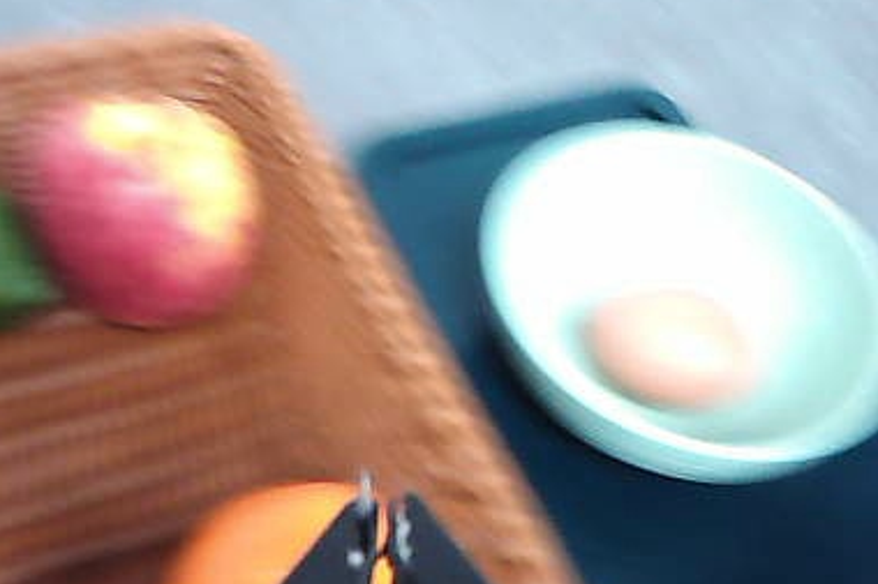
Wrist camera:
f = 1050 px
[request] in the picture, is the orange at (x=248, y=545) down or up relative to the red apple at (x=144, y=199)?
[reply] down
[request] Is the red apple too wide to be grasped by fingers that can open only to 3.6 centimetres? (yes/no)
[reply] yes
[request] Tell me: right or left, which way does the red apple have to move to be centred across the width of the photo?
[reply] right
